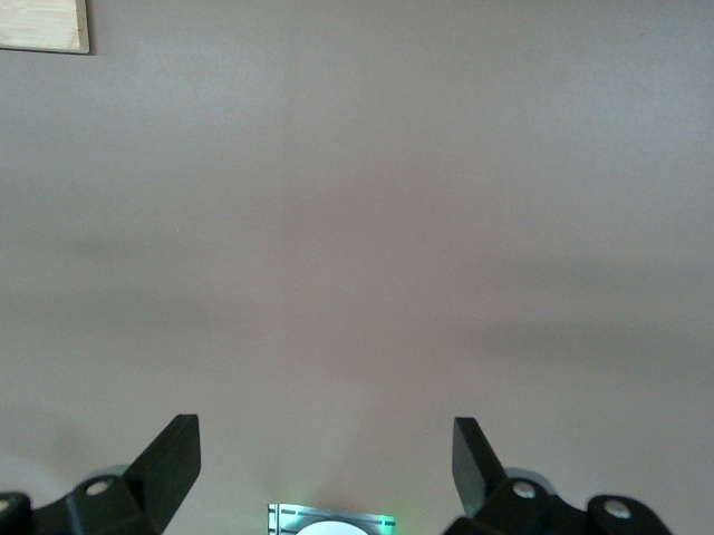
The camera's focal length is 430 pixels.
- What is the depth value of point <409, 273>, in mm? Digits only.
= 550
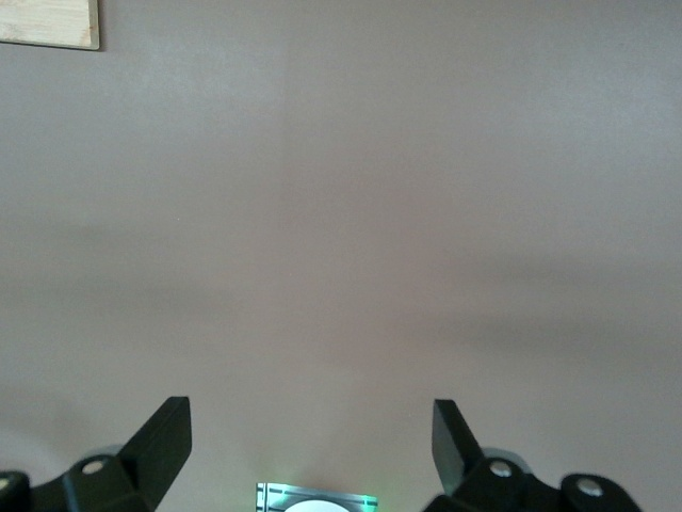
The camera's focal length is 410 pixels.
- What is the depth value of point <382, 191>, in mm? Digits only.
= 531
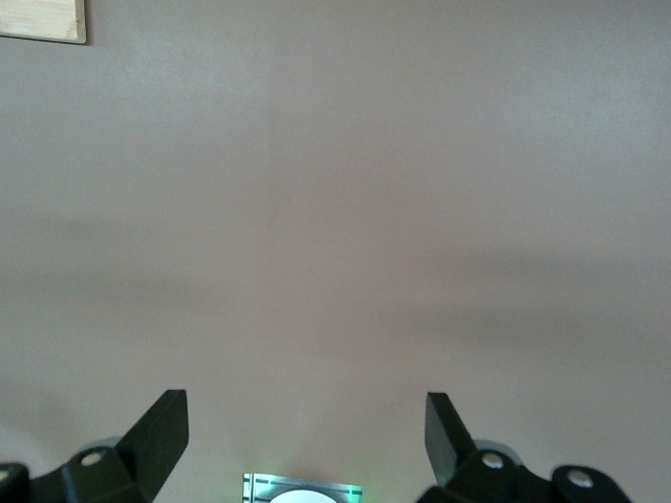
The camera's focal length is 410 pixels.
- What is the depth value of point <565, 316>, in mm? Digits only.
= 563
